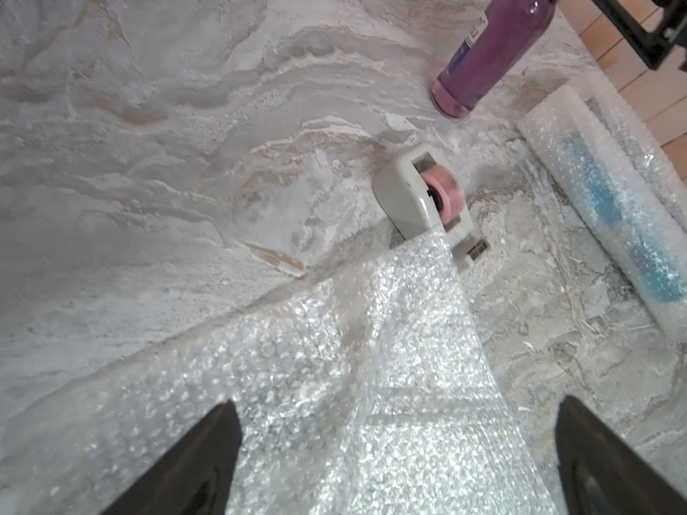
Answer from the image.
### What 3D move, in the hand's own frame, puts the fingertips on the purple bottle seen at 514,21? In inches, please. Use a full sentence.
The TCP reaches the purple bottle seen at 514,21 after a tool-frame translation of 4.0 inches to the right, 3.3 inches up and 11.1 inches forward.

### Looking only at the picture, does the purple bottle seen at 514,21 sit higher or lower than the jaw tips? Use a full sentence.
The purple bottle seen at 514,21 is higher in the picture.

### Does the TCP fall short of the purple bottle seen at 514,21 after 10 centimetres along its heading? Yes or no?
yes

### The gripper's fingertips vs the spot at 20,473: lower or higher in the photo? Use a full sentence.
The gripper's fingertips are higher in the photo.

